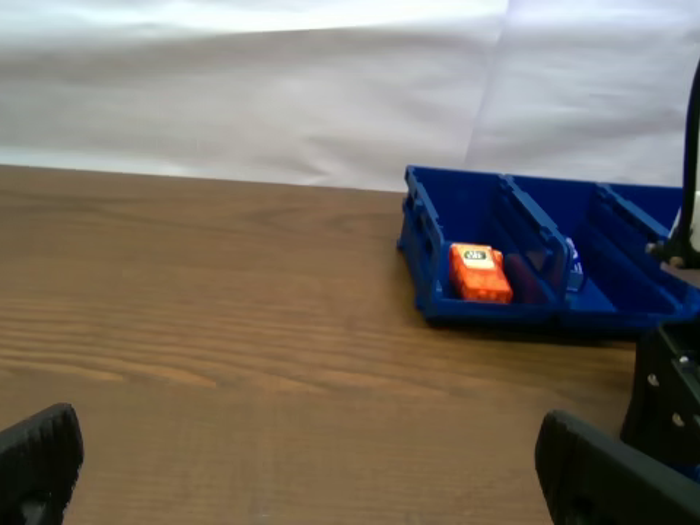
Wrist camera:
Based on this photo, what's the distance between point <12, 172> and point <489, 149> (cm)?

59.1

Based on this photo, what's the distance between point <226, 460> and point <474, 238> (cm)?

34.9

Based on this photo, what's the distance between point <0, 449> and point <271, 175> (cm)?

55.1

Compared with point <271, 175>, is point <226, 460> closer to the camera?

yep

